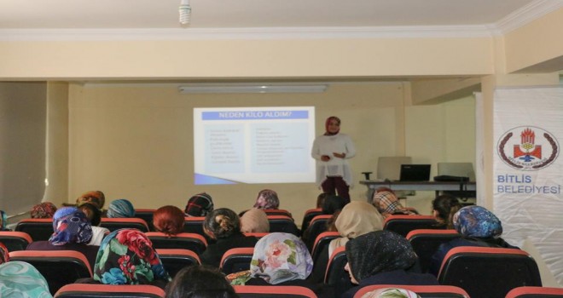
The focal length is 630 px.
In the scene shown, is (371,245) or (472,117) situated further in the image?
(472,117)

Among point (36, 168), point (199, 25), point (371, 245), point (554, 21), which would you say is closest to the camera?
point (371, 245)

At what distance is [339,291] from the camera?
2.93 m

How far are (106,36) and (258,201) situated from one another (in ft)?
7.05

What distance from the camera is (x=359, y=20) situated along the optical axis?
18.5ft

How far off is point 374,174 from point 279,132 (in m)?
1.67

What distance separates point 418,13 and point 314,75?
3.86 feet

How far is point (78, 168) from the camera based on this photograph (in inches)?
380

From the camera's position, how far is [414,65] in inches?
237

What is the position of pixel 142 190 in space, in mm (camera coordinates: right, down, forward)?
(-2160, 645, 9742)

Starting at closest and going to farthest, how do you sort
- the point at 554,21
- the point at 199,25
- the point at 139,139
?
the point at 554,21
the point at 199,25
the point at 139,139

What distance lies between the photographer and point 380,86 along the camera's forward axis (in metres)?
9.88

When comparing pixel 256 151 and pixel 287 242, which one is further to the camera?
pixel 256 151

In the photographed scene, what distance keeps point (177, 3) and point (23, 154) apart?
12.8ft

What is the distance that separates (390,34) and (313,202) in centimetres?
426

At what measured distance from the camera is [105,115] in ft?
31.7

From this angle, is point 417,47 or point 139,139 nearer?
point 417,47

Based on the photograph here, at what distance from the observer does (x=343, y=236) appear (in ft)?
11.3

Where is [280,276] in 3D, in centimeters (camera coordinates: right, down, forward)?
(-1, 51, 252)

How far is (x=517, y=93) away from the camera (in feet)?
18.5

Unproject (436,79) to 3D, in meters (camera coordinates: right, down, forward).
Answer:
(2.09, -0.94, 8.42)

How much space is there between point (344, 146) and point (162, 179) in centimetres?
326

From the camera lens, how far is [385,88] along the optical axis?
32.4 ft
